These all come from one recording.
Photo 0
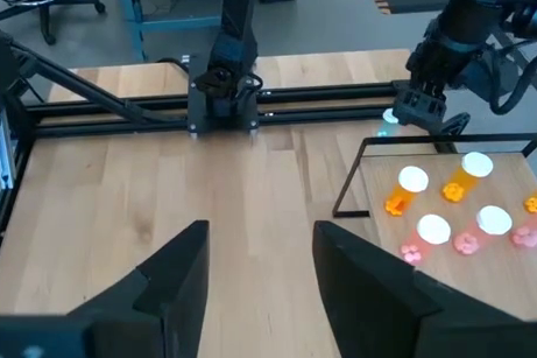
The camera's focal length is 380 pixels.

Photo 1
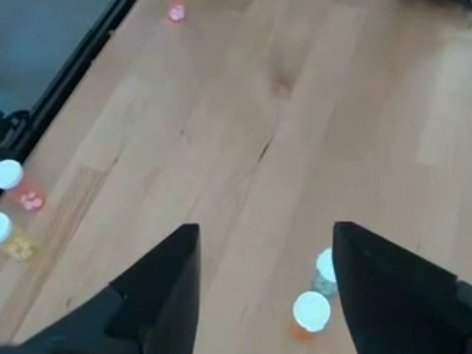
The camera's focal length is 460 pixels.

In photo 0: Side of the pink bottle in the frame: right.
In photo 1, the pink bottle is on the left.
